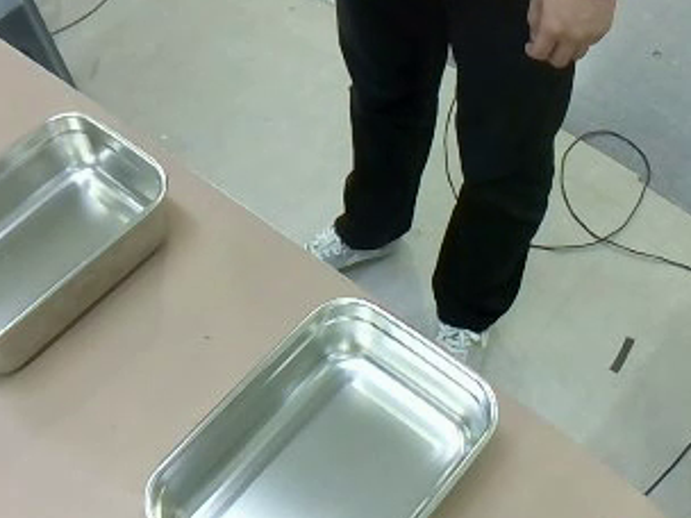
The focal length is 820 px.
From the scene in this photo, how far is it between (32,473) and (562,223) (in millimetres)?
1433

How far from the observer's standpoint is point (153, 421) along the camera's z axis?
0.49m

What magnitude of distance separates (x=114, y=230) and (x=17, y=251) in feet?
0.25

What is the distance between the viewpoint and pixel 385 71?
1.23m

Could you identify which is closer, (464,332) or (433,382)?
(433,382)

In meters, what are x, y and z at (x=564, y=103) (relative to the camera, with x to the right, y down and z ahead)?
(0.297, -0.214, 1.076)

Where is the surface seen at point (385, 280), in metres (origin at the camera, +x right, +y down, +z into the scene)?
(0.079, 0.042, 1.626)

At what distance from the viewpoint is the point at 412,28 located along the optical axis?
1.14 m

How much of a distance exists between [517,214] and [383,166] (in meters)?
0.29

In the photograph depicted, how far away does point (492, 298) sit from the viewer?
1.43 m

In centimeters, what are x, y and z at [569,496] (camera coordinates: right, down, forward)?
(13.6, 14.1, 46.7)

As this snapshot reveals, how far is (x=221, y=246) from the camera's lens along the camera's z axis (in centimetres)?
57.3

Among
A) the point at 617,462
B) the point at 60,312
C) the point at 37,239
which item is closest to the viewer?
the point at 60,312

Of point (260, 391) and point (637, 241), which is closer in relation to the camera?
point (260, 391)

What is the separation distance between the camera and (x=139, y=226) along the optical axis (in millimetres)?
525

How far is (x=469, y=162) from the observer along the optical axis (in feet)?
3.88

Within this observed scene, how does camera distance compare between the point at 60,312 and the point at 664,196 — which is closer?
the point at 60,312

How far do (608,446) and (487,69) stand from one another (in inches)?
30.88

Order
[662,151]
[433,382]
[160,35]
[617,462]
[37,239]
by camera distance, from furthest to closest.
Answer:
[160,35] > [662,151] > [617,462] > [37,239] > [433,382]

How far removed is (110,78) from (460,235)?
1.15 meters

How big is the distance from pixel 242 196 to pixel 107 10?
32.69 inches

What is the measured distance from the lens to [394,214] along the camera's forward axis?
1539 mm

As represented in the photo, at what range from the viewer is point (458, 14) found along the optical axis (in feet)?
3.15
